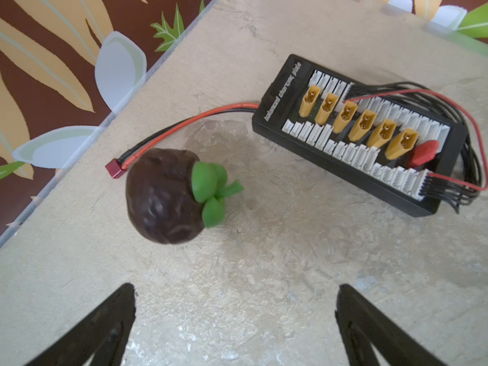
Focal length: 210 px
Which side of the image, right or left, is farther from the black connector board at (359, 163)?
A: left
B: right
A

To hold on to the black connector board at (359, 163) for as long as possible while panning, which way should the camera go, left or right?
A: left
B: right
B

